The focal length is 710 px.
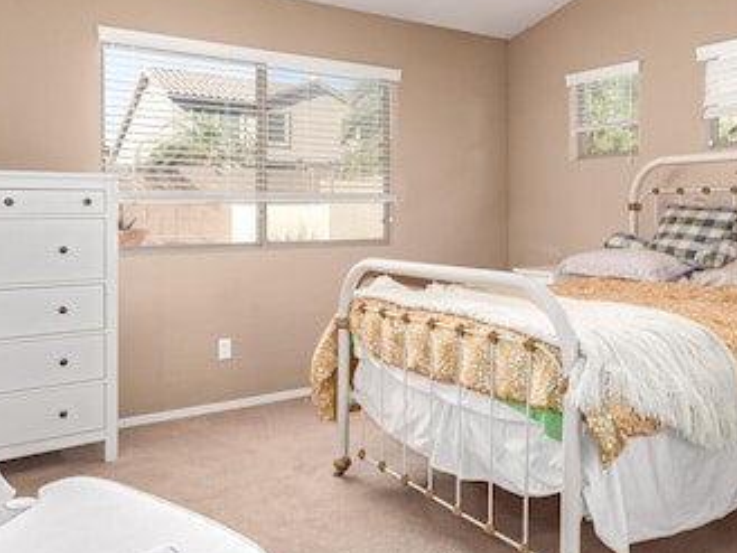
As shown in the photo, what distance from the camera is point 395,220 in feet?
15.7

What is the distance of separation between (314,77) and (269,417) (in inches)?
80.5

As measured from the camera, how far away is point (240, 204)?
427cm

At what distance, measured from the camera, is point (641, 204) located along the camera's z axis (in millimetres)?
4163

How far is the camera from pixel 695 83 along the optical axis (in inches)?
151

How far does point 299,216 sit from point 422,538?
93.4 inches

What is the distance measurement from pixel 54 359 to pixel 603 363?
2460 mm

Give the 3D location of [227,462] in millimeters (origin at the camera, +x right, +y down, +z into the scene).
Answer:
(-623, 826, 3425)

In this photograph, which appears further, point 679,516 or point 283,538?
point 283,538

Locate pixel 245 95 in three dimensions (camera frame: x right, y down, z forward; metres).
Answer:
(-0.71, -1.07, 4.18)

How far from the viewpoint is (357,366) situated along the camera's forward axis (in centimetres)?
310

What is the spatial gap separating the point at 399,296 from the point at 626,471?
1.09m

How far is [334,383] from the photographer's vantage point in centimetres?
315

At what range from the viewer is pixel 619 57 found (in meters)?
4.28

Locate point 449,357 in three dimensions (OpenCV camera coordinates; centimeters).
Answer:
(28, 27, 244)

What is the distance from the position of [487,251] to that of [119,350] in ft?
8.44

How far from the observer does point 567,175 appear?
475 cm

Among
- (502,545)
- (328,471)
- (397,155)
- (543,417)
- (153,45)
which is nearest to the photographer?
(543,417)

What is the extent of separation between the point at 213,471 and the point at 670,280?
7.51 ft

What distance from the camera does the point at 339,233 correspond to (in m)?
4.64

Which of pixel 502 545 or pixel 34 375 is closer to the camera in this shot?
pixel 502 545

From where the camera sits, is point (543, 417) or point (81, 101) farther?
point (81, 101)

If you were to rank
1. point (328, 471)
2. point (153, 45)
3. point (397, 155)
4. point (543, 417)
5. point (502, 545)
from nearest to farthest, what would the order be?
point (543, 417), point (502, 545), point (328, 471), point (153, 45), point (397, 155)
